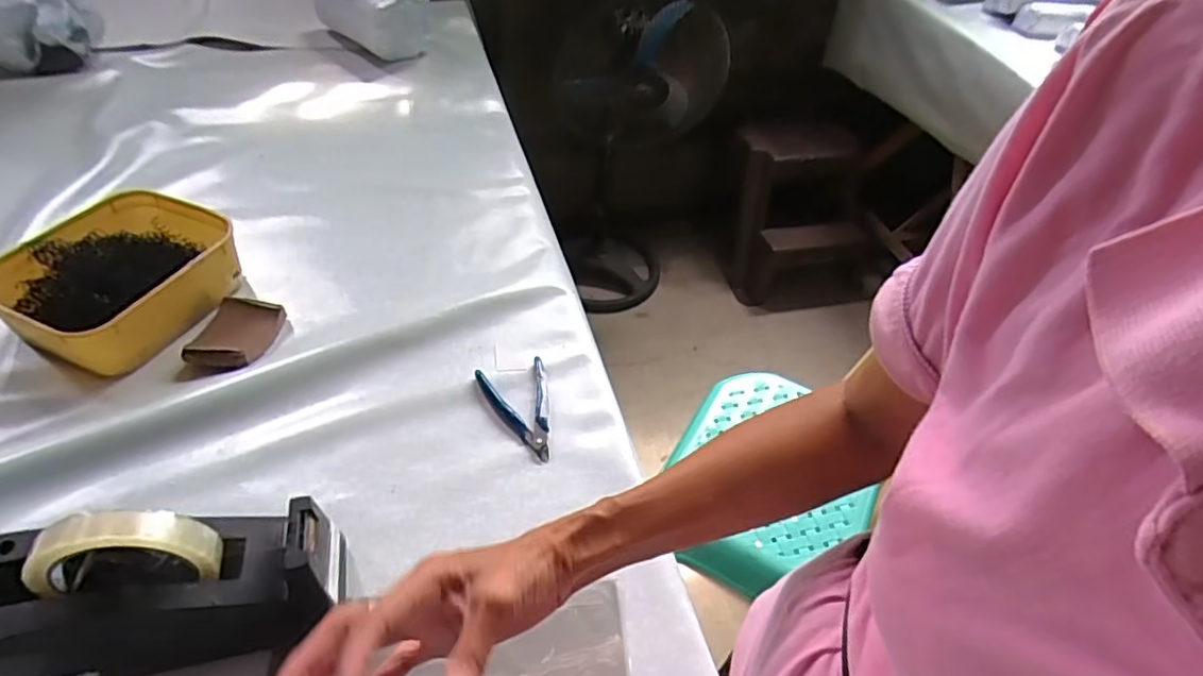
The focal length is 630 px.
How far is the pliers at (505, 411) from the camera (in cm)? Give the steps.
Edge pixels: (476, 369), (547, 462)
Actual size parallel to the image plane ~ 11.5 cm
Apparent size = sqrt((547 - 476)**2 + (462 - 369)**2) = 117 px
Depth = focal length * actual size / apparent size = 630 * 11.5 / 117 = 61.9 cm
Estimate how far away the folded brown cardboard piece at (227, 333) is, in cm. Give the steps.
Edge pixels: (182, 358), (284, 307)
Actual size parallel to the image plane ~ 11.7 cm
Apparent size = sqrt((284 - 182)**2 + (358 - 307)**2) = 114 px
Depth = focal length * actual size / apparent size = 630 * 11.7 / 114 = 64.7 cm
